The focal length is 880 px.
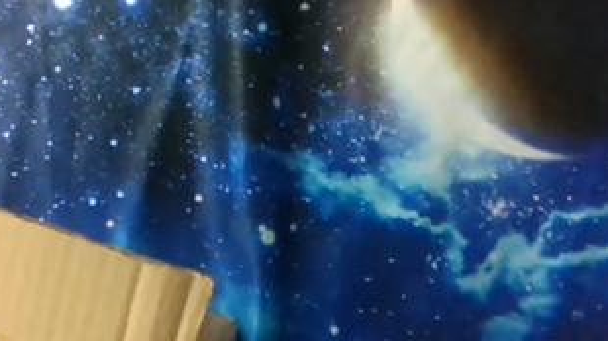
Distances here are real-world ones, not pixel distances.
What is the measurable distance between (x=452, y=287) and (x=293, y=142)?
0.108 m

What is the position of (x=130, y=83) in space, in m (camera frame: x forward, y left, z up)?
(0.460, 0.091, 0.046)

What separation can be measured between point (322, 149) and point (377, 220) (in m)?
0.045

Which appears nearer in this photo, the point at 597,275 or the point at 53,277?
the point at 53,277

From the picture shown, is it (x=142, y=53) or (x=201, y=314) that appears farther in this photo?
(x=142, y=53)

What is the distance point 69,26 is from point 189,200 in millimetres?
113

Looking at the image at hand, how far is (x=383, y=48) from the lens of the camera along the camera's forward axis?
0.451 metres

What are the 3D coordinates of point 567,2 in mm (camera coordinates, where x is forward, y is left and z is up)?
(445, -129, 83)

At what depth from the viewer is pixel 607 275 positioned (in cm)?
45.1

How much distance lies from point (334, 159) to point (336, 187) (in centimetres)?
1.4

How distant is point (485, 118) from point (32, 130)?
23.6cm

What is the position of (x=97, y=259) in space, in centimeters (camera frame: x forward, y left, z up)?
(30.4, 7.2, -3.1)

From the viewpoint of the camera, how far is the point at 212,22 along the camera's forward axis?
45.1 centimetres

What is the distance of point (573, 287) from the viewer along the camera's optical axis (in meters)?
0.453

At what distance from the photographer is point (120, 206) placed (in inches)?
18.28

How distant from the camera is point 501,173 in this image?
451mm

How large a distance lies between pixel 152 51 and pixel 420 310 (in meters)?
0.191

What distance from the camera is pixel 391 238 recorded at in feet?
1.497

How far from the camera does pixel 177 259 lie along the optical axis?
1.521ft

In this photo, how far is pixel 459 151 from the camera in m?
0.452

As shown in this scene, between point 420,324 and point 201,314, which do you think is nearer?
point 201,314
